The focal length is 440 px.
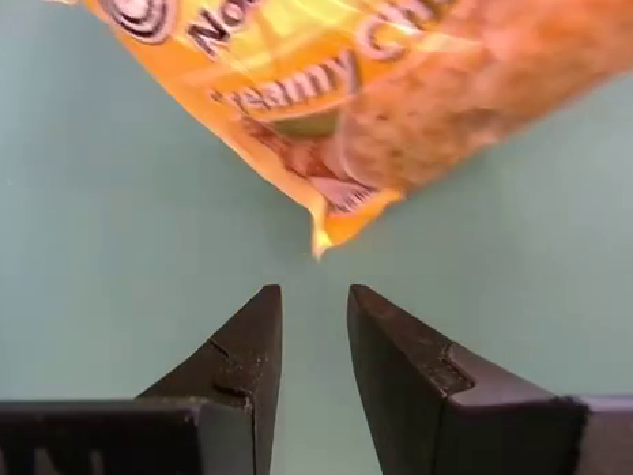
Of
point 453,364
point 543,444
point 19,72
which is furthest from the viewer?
point 19,72

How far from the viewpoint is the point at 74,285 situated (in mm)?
162

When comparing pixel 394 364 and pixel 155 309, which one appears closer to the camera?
pixel 394 364

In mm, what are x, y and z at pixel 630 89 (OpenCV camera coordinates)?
(82, -39, 123)

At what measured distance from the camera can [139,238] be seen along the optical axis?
0.516 ft

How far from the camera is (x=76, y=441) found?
1.39 inches

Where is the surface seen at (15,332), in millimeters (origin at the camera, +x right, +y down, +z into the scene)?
(-117, 37, 165)

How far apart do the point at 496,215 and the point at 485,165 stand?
15mm

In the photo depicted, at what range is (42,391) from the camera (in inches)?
6.17

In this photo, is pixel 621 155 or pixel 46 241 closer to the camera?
pixel 621 155

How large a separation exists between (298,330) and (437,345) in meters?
0.064

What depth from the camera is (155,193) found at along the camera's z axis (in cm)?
15.9

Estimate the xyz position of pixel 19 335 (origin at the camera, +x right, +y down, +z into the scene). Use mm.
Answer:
(-115, 38, 165)

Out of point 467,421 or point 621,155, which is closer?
point 467,421

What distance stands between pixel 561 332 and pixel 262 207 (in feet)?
0.298

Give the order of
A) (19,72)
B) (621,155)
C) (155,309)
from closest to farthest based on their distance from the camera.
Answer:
(621,155) < (155,309) < (19,72)

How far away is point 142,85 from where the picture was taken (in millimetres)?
170

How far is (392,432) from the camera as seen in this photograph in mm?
82

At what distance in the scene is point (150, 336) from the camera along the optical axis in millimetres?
149

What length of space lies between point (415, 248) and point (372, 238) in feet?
0.042

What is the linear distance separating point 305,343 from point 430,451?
0.230 feet

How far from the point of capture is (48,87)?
0.184 metres

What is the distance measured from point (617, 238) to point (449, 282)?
0.041 m
